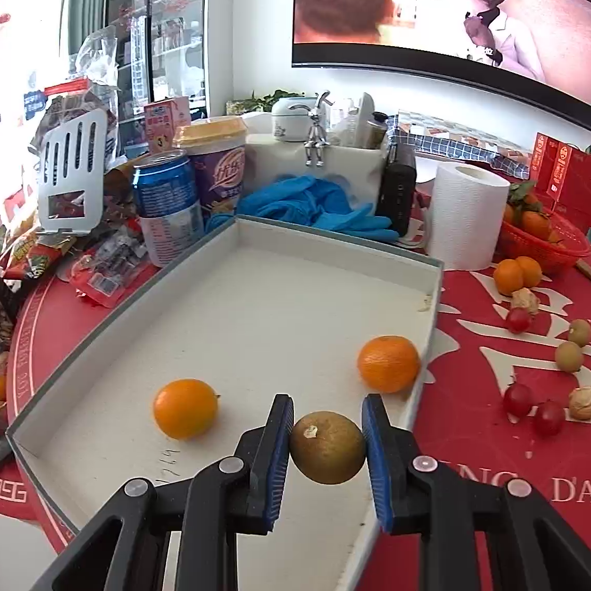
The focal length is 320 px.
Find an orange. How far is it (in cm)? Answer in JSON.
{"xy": [387, 360], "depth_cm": 17.6}
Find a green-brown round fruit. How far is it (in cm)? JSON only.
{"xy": [326, 444], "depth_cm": 9.6}
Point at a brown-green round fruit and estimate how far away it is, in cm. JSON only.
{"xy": [580, 334], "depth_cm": 21.8}
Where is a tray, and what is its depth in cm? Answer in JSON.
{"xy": [269, 308], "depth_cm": 24.9}
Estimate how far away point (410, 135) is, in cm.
132.8
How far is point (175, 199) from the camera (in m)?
0.247
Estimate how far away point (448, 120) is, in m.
1.479
